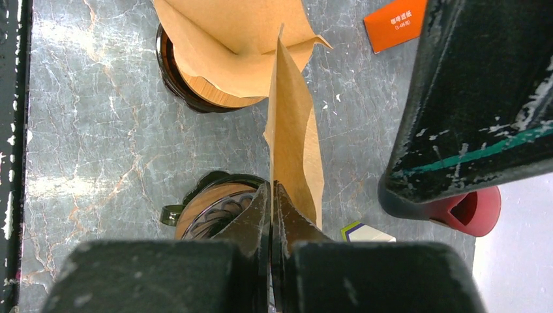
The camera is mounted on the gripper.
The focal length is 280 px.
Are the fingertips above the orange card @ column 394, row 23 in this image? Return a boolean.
false

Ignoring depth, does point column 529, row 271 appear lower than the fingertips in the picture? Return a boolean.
true

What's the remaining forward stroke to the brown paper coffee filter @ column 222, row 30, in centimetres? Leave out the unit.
12.9

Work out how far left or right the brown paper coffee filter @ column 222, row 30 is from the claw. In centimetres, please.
3.9 to the left

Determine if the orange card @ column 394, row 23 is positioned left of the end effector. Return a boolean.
false

